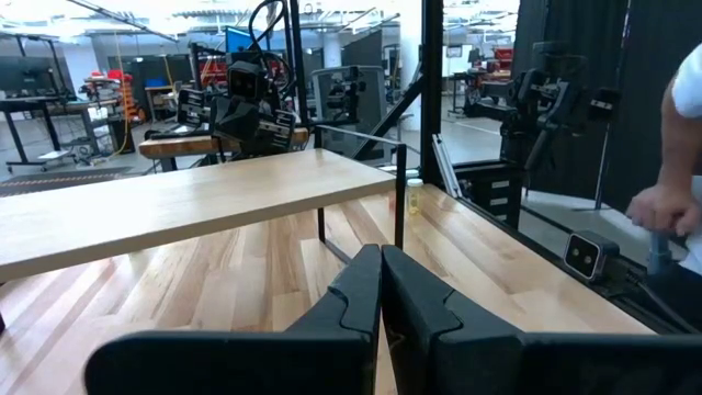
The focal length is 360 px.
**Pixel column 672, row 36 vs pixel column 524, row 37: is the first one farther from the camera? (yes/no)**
no

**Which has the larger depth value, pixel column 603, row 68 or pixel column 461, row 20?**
pixel column 461, row 20

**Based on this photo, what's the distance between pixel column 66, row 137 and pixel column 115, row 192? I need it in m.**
5.79 m

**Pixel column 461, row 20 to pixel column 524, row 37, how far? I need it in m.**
1.88 m

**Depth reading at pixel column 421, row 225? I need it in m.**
0.59 m

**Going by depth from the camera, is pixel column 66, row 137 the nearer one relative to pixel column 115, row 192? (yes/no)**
no

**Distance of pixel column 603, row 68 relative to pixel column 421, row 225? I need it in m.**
2.12 m

